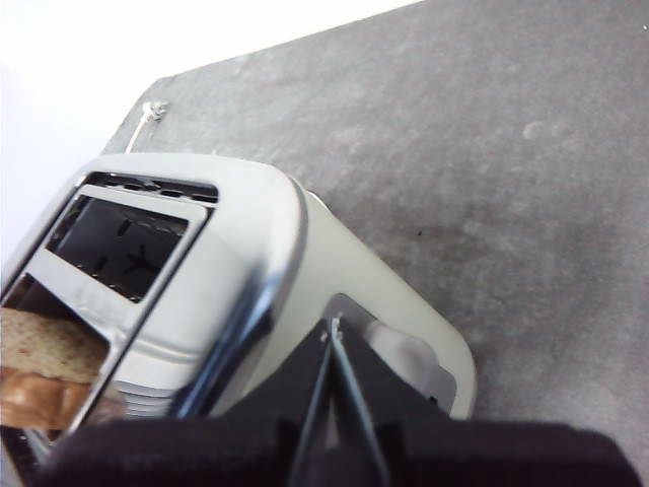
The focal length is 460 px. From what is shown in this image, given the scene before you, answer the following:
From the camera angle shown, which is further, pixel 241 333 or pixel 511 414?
pixel 511 414

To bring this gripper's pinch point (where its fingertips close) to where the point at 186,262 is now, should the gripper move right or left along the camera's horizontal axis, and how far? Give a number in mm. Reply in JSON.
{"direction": "left", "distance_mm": 54}

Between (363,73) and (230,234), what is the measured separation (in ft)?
1.293

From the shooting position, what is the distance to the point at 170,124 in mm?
775

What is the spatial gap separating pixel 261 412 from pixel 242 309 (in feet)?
0.199

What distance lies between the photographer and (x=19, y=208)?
85.7cm

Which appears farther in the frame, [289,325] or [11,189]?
[11,189]

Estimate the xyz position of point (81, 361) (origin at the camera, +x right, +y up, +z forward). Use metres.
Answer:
(-0.100, -0.048, 0.184)

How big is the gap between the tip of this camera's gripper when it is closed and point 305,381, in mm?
32

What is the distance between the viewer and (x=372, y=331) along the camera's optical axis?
0.160 meters

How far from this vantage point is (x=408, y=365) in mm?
148

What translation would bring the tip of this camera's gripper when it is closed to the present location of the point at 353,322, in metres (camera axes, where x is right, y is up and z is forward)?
(0.006, 0.001, 0.038)

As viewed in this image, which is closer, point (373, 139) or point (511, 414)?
point (511, 414)

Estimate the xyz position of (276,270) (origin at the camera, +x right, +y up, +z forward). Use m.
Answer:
(-0.017, -0.009, 0.141)

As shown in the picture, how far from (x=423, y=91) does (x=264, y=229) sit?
1.056 ft

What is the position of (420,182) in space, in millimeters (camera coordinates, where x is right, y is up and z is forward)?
(71, 48, 368)

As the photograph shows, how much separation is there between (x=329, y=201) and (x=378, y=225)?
0.072 meters

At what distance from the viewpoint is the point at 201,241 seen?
165 millimetres

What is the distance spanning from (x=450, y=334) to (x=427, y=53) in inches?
12.56

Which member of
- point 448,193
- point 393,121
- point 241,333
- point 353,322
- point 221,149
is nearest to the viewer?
point 241,333

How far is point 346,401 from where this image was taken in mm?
99

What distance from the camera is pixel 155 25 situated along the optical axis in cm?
78.8

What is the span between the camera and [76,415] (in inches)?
6.17

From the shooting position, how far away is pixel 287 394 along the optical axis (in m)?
0.087

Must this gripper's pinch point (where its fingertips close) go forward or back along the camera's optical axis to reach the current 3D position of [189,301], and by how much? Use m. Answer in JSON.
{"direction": "forward", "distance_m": 0.028}

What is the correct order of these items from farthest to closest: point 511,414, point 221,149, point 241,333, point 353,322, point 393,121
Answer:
point 221,149 > point 393,121 > point 511,414 > point 353,322 > point 241,333

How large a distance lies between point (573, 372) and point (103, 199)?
0.267 metres
